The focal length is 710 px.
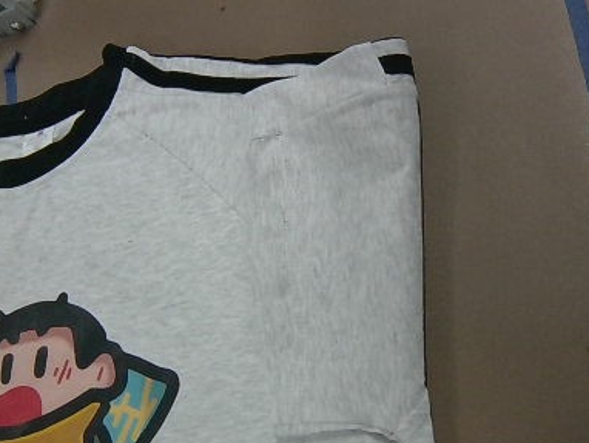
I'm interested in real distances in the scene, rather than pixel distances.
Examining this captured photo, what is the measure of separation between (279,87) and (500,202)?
15.5 cm

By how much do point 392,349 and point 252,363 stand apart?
0.086 m

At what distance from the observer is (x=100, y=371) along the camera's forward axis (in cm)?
43.7

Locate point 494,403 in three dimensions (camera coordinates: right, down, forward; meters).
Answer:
(0.095, 0.087, 0.331)

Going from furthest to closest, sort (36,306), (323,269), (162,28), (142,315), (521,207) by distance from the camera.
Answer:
(162,28)
(36,306)
(142,315)
(323,269)
(521,207)

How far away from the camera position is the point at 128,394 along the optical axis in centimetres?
42.2

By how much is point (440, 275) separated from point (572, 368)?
0.080 metres

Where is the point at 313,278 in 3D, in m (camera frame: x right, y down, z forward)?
(0.011, 0.031, 0.390)

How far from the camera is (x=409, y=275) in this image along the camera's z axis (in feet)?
1.176

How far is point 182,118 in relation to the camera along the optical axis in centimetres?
47.4

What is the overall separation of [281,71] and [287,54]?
17 millimetres

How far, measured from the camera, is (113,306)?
449 millimetres

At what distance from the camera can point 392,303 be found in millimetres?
357

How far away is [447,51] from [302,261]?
0.146 m

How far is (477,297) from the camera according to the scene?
35.2 cm

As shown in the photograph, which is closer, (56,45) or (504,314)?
(504,314)

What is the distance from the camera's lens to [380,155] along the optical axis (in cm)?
38.9

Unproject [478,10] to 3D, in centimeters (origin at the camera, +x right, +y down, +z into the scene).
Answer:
(10.5, -12.1, 40.7)

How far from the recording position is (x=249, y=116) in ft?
1.473

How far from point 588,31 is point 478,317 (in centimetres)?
16.3

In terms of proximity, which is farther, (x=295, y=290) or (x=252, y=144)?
(x=252, y=144)

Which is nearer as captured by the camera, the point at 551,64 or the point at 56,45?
the point at 551,64

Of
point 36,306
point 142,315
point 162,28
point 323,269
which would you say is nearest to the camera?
point 323,269
